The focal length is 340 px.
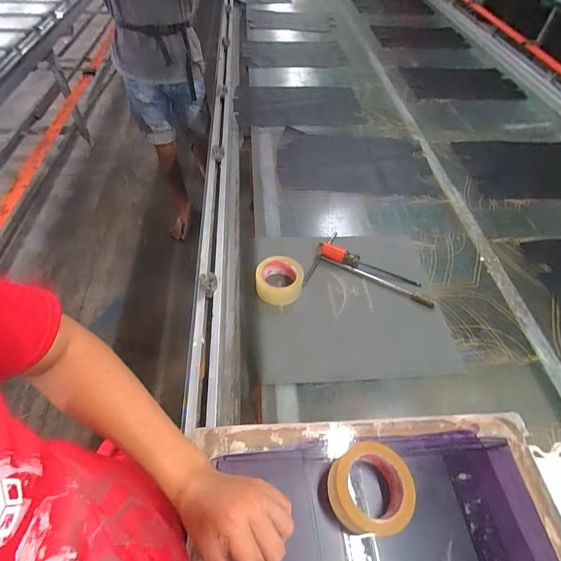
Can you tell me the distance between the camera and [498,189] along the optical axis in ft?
3.351

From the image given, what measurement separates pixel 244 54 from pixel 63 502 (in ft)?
5.622

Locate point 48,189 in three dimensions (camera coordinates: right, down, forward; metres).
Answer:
(-1.289, -0.505, 1.893)

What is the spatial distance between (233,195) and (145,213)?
1068 millimetres

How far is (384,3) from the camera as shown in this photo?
1.905 meters

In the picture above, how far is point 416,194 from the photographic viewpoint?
38.81 inches

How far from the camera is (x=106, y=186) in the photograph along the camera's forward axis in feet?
6.458

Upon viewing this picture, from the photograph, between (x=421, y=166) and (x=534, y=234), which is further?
(x=421, y=166)

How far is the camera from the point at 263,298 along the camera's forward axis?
73.9cm

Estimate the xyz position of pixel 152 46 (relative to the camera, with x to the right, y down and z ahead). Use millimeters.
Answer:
(-460, -840, 1222)

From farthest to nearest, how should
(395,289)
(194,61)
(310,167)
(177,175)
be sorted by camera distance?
(177,175) → (194,61) → (310,167) → (395,289)

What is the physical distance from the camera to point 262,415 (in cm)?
62.4

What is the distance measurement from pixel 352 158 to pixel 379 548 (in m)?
0.965

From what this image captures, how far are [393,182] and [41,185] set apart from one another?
1926 mm

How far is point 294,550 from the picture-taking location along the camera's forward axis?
436 mm

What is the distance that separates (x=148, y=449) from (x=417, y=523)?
15.22 inches

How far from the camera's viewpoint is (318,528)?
45.6 cm

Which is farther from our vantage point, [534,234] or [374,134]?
[374,134]

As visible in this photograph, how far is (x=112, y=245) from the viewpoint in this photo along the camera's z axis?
1.844 metres

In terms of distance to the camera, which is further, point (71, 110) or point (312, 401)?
point (71, 110)

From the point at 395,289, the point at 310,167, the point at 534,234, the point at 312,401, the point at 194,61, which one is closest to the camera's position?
the point at 312,401

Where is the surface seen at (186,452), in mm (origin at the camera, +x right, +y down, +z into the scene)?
(-106, 195, 386)

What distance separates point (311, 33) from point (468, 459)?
72.88 inches
